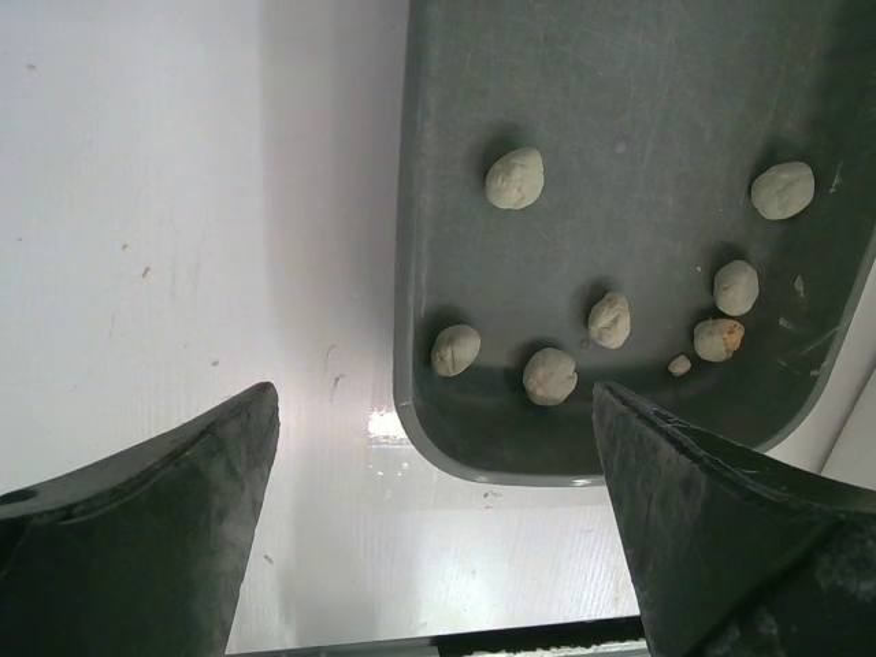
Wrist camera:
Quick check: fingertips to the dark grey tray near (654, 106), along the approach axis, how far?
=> 0.199 metres
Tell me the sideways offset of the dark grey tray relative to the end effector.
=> right by 0.120 metres
